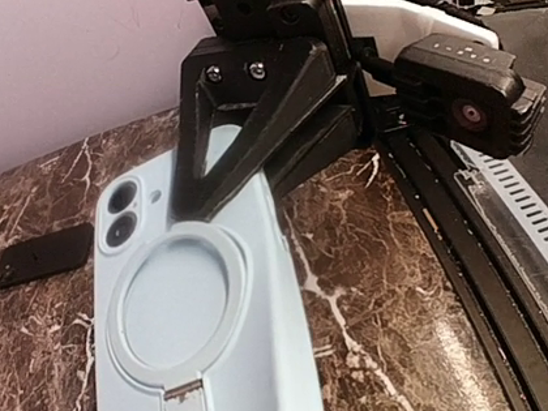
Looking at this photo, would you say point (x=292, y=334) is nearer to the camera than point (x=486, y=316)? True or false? True.
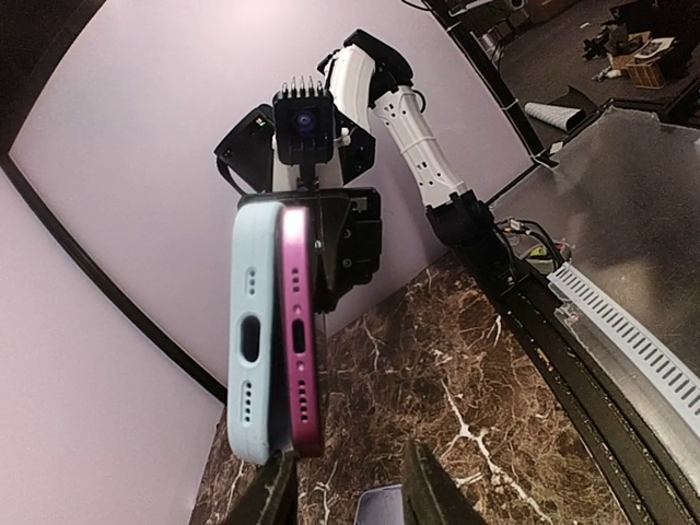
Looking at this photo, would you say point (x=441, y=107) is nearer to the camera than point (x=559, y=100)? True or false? True.
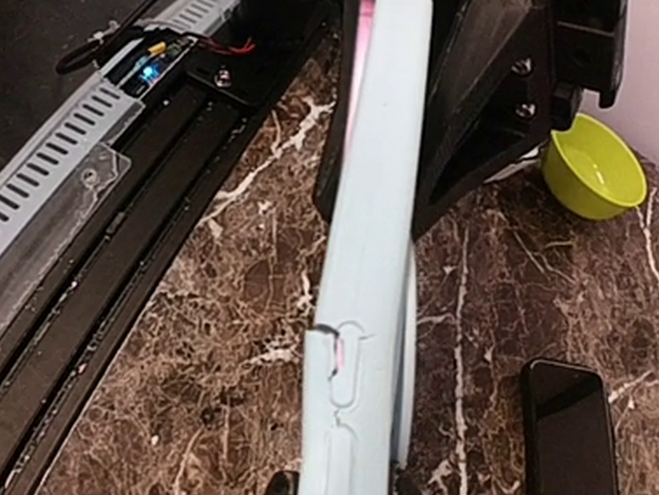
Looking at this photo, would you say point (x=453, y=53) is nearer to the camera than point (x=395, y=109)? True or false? False.
